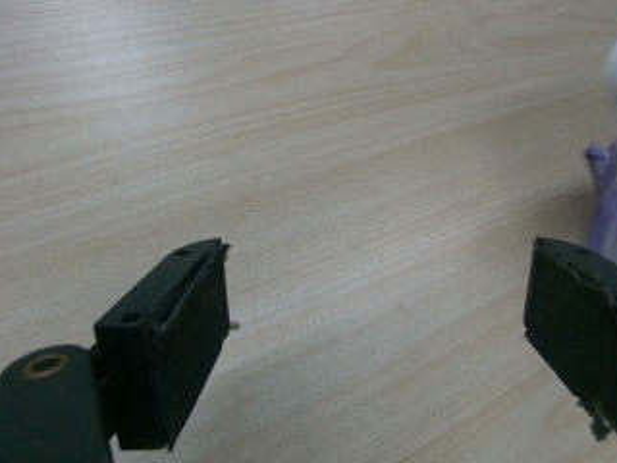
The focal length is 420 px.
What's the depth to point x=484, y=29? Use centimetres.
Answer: 25.8 cm.
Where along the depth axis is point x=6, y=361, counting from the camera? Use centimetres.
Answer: 12.4 cm.
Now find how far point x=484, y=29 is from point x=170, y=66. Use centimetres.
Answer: 19.3 cm.
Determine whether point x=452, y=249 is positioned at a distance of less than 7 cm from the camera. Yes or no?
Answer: No.
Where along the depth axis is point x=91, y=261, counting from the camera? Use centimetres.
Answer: 14.3 cm.
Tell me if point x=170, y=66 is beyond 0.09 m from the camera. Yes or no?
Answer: Yes.
